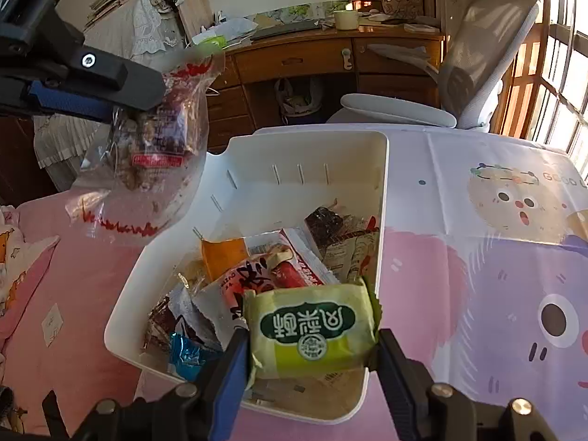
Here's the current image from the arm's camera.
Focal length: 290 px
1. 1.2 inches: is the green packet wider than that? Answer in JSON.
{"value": true}
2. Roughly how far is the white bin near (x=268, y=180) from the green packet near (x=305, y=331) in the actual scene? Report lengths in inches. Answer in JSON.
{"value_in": 13.5}
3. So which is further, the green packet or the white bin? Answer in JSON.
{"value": "white bin"}
